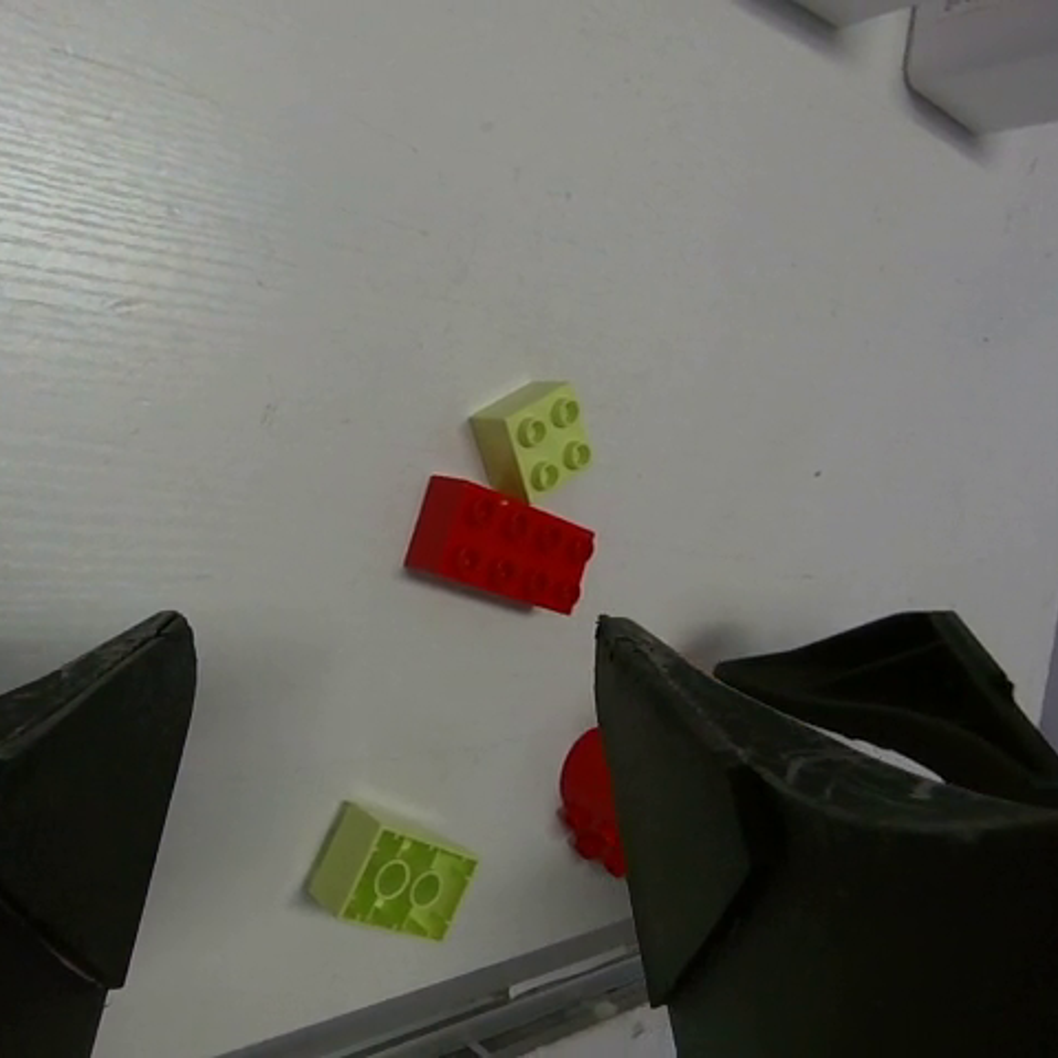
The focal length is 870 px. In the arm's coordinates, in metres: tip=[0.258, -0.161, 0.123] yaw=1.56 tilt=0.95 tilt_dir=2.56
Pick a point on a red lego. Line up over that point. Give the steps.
Red lego: pixel (479, 538)
Going straight down, the gripper lands at: (160, 555)
Gap right in the image: about 0.097 m
Gap up in the image: about 0.000 m
Image right, in the arm's axes = (cos(yaw), sin(yaw)) = (cos(1.56), sin(1.56)) = (0.011, 1.000)
Image up, in the arm's axes = (-sin(yaw), cos(yaw)) = (-1.000, 0.011)
Move = gap right * image right + gap up * image up = 0.097 * (0.011, 1.000) + 0.000 * (-1.000, 0.011) = (0.001, 0.097) m
Goal = tip + move = (0.258, -0.161) + (0.001, 0.097) = (0.259, -0.064) m
Length of the move = sqrt(0.001^2 + 0.097^2) = 0.097 m
Lined up before the move (within 0.02 m)? 0.097 >= 0.02, so no
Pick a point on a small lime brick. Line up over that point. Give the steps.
Small lime brick: pixel (391, 876)
Going straight down, the gripper lands at: (160, 555)
Gap right in the image: about 0.064 m
Gap up in the image: about -0.106 m
Image right, in the arm's axes = (cos(yaw), sin(yaw)) = (cos(1.56), sin(1.56)) = (0.011, 1.000)
Image up, in the arm's axes = (-sin(yaw), cos(yaw)) = (-1.000, 0.011)
Move = gap right * image right + gap up * image up = 0.064 * (0.011, 1.000) + (-0.106) * (-1.000, 0.011) = (0.107, 0.063) m
Goal = tip + move = (0.258, -0.161) + (0.107, 0.063) = (0.365, -0.098) m
Length of the move = sqrt(0.107^2 + 0.063^2) = 0.124 m
Lined up before the move (within 0.02 m)? 0.124 >= 0.02, so no
